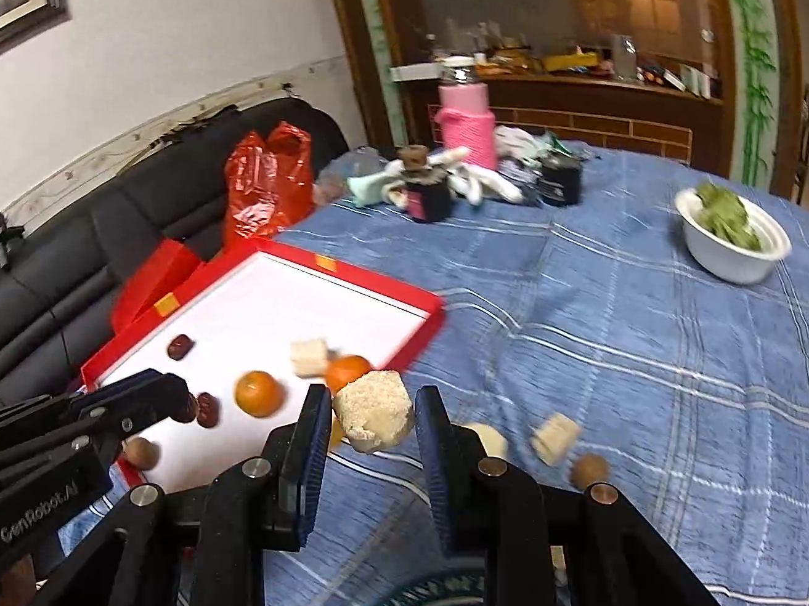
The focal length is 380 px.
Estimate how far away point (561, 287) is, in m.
0.302
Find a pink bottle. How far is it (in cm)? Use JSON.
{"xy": [464, 120], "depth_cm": 47.9}
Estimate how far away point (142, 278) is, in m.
0.884
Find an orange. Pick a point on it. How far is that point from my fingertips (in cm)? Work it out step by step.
Where the fingertips would meet: pixel (374, 402), depth ≈ 12.9 cm
Orange: pixel (259, 395), depth ≈ 25.1 cm
Forward = object depth - fingertip depth = 25.1 - 12.9 = 12.2 cm
Right of the fingertips ≈ -7.9 cm
Down from the fingertips ≈ 3.2 cm
Total distance = √(forward² + right² + down²) = √(12.2² + (-7.9)² + 3.2²) = 14.9 cm
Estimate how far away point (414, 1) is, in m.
1.236
